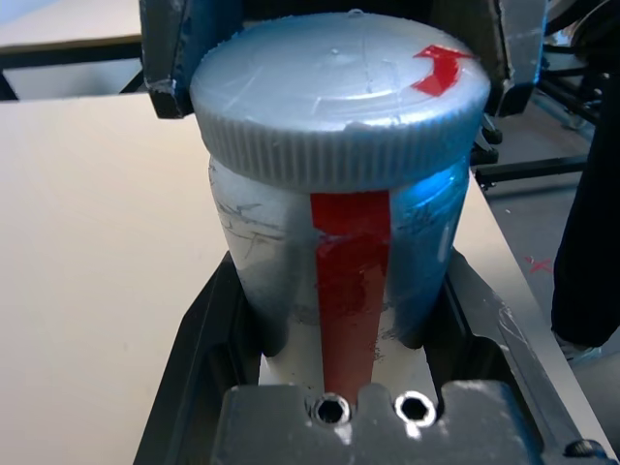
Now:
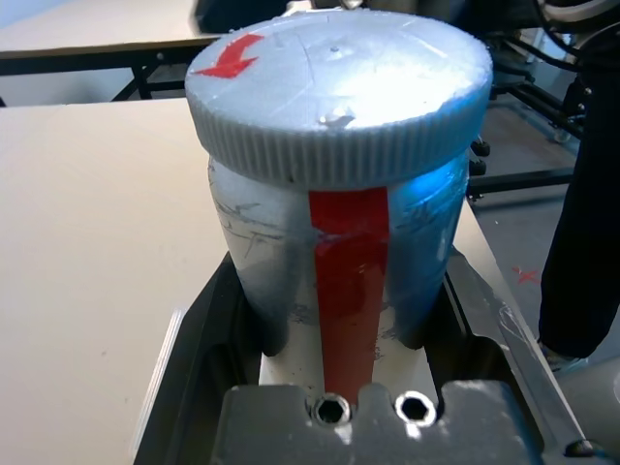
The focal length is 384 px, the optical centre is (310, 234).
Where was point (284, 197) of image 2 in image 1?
moved
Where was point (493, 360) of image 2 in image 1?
on the gripper
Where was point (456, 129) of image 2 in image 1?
on the gripper
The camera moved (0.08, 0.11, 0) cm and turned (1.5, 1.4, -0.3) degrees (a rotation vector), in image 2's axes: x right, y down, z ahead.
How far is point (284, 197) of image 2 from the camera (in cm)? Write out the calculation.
Same point in image 1: it moved, so can't triangulate
Depth ≈ 7.6 cm
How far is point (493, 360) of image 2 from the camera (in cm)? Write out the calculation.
Same point in image 1: it moves with the camera, so can't triangulate
Depth ≈ 8.7 cm
